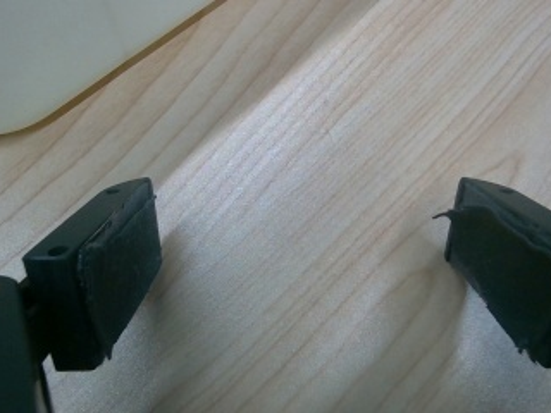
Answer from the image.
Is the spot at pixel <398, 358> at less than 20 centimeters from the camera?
Yes.
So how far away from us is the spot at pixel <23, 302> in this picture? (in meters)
Its depth is about 0.062 meters.
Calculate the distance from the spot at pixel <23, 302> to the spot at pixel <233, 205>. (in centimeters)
They're about 5.7 centimeters apart.
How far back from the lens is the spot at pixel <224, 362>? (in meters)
I'd say 0.090 meters.
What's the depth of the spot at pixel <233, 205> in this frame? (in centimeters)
Estimated at 10.8 centimeters.
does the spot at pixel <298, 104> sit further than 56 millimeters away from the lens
Yes.
